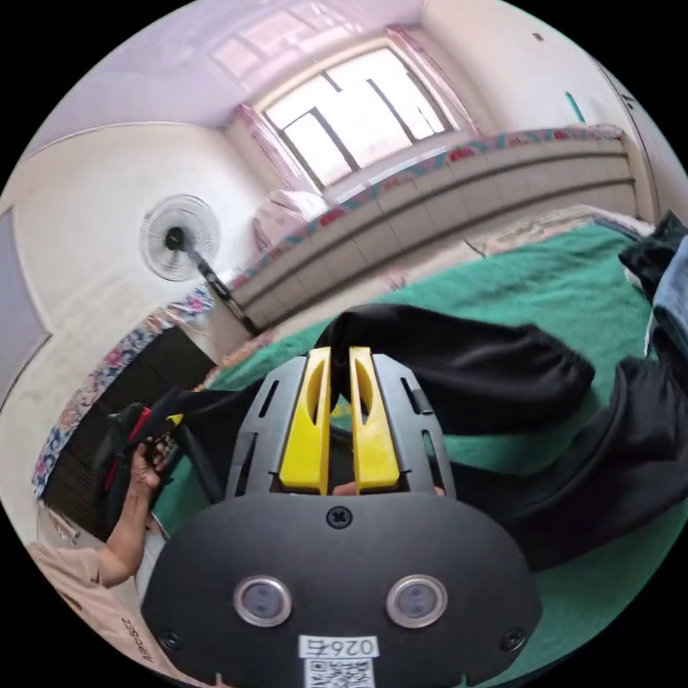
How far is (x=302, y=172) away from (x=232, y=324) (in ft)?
8.279

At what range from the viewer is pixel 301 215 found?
2266mm

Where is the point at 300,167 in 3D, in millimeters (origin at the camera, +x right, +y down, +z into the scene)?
(-651, -2665, 2536)

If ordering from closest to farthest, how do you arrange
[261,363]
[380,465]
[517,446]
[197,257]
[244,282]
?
1. [380,465]
2. [517,446]
3. [261,363]
4. [197,257]
5. [244,282]

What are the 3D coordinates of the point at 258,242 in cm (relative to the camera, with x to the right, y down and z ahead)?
(-109.9, -131.0, 243.4)

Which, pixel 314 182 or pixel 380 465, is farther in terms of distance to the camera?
pixel 314 182

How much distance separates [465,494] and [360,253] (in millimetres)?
1489

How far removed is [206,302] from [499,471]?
6.793 ft

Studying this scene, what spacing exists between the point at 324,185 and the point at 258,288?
7.390 feet

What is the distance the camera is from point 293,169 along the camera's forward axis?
2.427 metres

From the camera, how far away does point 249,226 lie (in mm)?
2386

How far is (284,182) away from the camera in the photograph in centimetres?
255.9

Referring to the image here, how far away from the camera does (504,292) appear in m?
0.392

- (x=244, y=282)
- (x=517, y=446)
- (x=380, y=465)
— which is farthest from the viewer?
(x=244, y=282)

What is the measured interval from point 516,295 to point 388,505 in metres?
0.508

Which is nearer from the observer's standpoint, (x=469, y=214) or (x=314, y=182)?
(x=469, y=214)

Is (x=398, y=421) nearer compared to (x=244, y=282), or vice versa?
(x=398, y=421)

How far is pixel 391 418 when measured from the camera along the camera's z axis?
0.248 ft

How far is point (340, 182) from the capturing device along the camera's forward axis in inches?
104.67

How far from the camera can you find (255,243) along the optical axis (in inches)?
95.43

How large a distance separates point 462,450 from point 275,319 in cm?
188.8

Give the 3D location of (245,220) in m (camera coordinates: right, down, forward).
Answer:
(-1.277, -1.615, 2.327)

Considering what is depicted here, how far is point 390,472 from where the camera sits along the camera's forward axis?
2.30 inches
